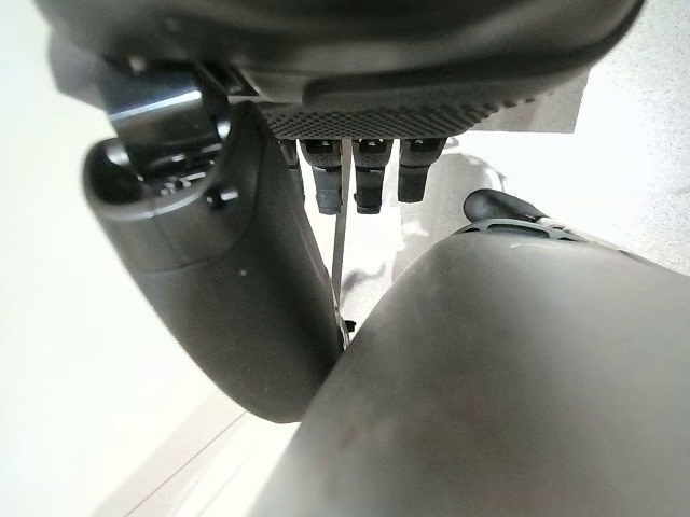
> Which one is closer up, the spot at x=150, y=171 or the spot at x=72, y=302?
The spot at x=150, y=171
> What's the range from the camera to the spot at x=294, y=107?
65 mm
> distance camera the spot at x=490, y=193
584 mm
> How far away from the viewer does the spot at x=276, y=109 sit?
66 mm
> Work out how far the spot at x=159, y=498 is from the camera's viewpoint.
327 mm
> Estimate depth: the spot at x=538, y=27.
47 mm
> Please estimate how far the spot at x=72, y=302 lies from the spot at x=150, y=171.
249 mm
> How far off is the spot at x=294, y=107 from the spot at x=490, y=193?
594 mm
